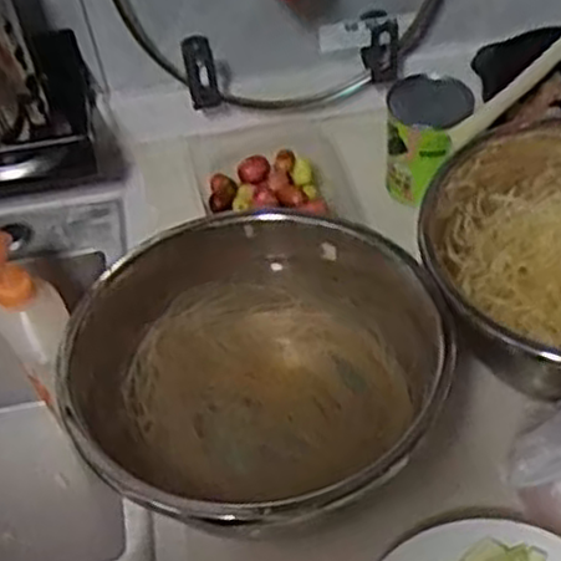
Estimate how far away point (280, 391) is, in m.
0.664
